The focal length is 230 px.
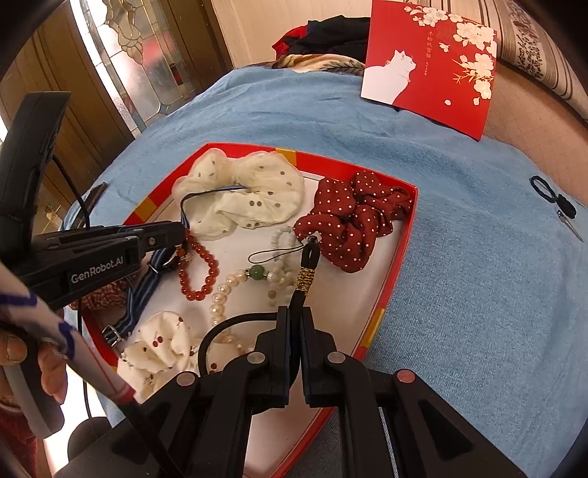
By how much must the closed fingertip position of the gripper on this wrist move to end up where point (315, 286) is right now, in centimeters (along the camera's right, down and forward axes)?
(1.7, -1.3, 2.9)

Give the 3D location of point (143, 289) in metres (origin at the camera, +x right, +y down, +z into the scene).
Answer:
(-0.135, 0.033, 0.175)

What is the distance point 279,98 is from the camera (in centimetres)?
37.7

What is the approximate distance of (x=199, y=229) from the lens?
189 millimetres

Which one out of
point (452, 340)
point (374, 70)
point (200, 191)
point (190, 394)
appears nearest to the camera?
point (190, 394)

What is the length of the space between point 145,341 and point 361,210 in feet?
0.547

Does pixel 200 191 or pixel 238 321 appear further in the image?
pixel 200 191

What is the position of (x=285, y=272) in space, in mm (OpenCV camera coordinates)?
(-3, 13, 162)

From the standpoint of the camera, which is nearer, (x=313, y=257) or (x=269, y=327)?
(x=313, y=257)

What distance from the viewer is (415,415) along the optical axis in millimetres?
45

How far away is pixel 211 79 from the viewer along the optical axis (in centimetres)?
78.3

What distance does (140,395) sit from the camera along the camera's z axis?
0.300 feet

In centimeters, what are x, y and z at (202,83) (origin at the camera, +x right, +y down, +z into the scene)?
(-40.9, -78.9, 76.6)

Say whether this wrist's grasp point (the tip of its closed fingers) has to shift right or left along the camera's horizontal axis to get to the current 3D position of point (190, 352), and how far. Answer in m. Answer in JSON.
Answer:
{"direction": "left", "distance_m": 0.062}

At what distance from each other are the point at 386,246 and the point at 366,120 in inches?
8.99

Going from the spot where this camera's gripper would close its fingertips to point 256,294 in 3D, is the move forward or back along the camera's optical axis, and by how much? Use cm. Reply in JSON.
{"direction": "forward", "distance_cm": 3.2}

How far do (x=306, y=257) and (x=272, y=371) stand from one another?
0.066 meters

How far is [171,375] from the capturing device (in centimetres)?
10.8

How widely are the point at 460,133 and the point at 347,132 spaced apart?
0.211 m

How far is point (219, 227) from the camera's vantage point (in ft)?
0.621

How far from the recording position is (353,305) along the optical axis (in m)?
0.147

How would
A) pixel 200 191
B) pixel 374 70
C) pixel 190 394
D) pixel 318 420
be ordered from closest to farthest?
pixel 190 394, pixel 318 420, pixel 200 191, pixel 374 70

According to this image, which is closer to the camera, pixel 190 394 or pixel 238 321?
pixel 190 394

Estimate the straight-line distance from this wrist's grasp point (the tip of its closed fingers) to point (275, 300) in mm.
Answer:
28

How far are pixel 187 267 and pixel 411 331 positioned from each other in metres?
0.188

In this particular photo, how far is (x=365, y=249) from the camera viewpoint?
14.2 centimetres

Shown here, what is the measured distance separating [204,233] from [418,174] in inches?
9.06
